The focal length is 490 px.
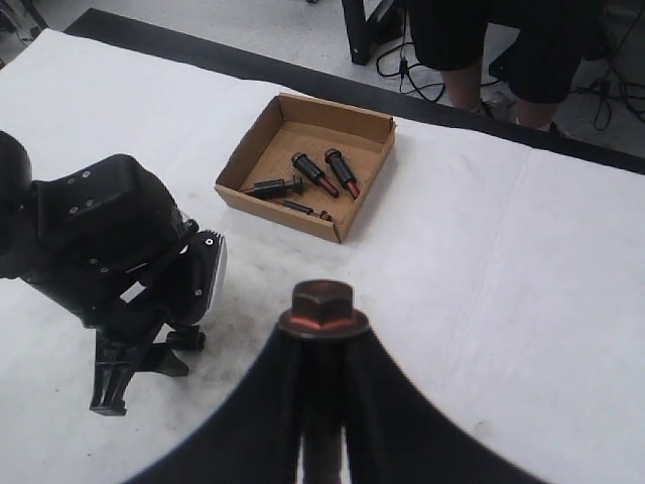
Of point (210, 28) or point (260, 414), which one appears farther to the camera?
point (210, 28)

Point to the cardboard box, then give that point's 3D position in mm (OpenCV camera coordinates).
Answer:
(365,171), at (48, -54, 568)

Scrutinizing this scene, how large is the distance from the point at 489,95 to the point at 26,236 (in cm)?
146.6

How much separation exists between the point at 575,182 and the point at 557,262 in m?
0.098

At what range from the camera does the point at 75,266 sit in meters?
0.320

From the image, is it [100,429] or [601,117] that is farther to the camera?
[601,117]

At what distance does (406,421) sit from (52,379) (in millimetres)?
530

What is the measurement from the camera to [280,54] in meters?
1.822

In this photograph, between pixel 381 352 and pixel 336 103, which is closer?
pixel 381 352

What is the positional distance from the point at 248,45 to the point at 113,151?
134.5 centimetres

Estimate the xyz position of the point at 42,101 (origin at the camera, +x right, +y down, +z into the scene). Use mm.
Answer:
(-423, -177, 750)

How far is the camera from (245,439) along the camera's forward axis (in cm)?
6.9

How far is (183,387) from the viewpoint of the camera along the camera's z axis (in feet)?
1.551

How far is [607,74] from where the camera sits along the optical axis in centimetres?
146.0

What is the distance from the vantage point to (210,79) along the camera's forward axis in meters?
0.711

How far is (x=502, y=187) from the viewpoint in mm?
527

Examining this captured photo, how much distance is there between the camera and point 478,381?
0.428m

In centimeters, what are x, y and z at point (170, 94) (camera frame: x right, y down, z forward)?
(-21.9, -17.8, 70.9)

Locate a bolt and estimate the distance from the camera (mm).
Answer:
(323, 306), 105 mm
